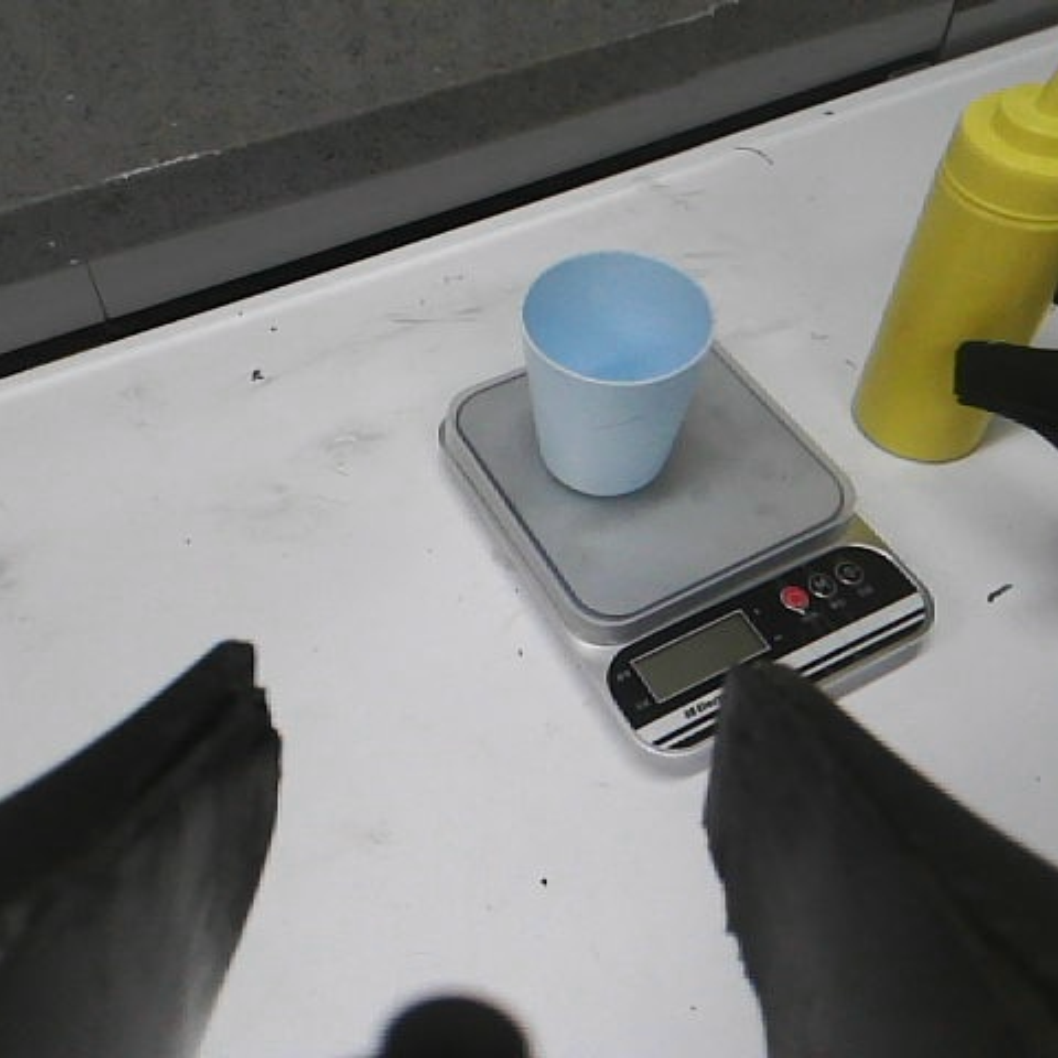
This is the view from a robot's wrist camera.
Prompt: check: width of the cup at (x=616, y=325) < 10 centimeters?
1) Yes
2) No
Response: 1

